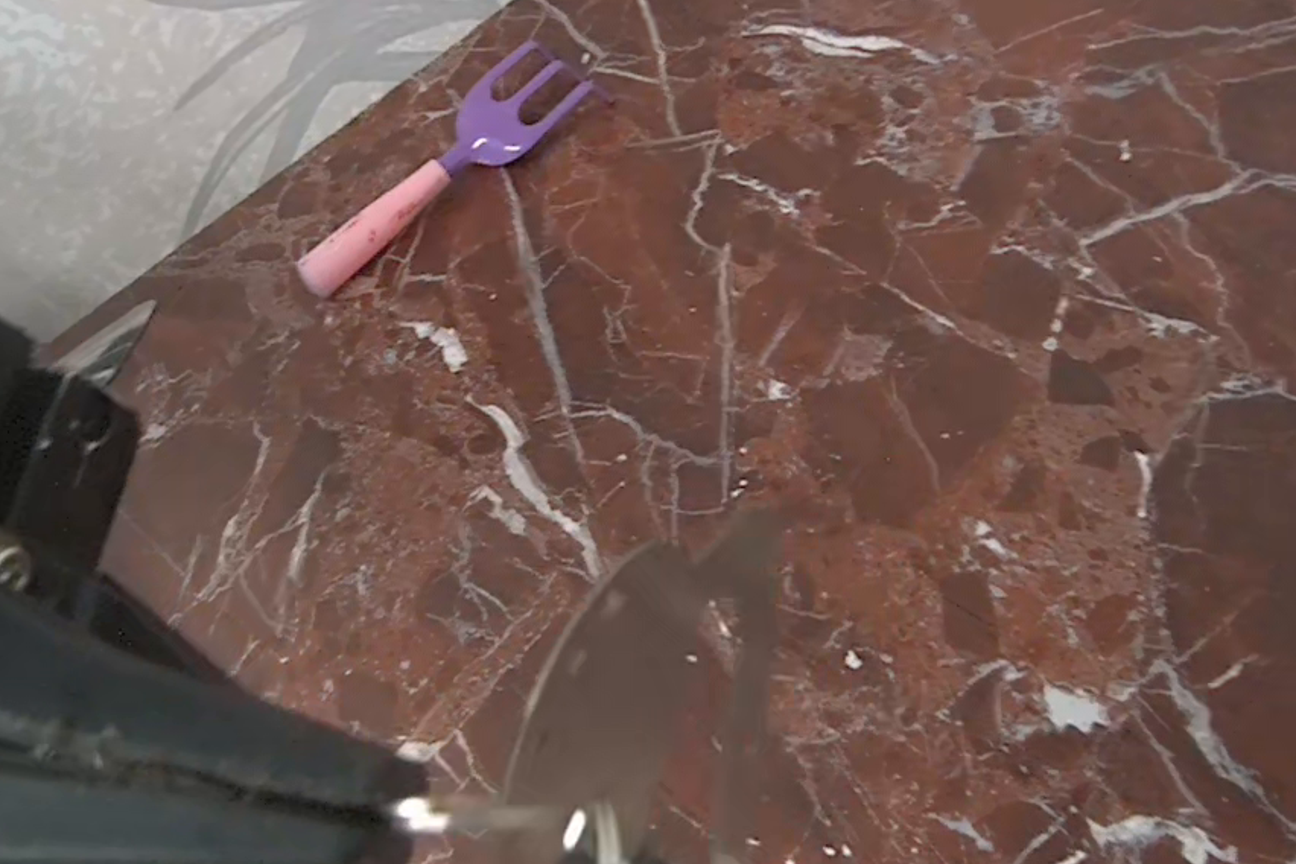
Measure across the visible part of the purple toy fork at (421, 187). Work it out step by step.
True span ≈ 20.1 cm
Edge pixels: (310, 286), (563, 63)
Apparent span = √((563 - 310)² + (286 - 63)²) = 337 px
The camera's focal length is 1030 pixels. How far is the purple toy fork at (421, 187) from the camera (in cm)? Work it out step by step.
Depth = focal length × true span / apparent span = 1030 × 20.1 / 337 = 61.4 cm
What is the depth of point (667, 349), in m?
0.52
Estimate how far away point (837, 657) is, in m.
0.41
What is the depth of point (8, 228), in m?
0.70
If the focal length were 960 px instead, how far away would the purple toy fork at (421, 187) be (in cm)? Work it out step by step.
Depth = focal length × true span / apparent span = 960 × 20.1 / 337 = 57.3 cm
